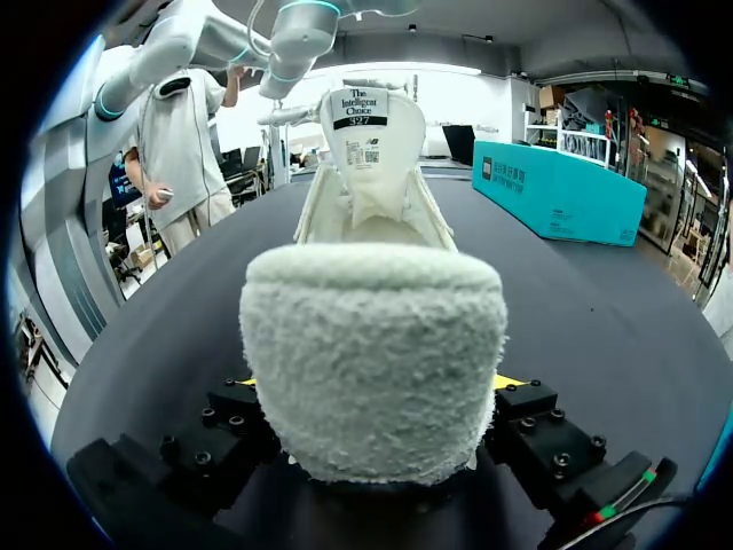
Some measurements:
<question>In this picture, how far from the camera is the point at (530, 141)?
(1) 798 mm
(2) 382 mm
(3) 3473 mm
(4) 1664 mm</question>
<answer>(3) 3473 mm</answer>
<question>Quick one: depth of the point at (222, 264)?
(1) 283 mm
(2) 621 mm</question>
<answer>(1) 283 mm</answer>
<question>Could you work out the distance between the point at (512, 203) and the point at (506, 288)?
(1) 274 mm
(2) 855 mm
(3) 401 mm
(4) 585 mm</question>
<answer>(1) 274 mm</answer>
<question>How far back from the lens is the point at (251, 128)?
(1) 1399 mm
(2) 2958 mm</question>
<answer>(2) 2958 mm</answer>
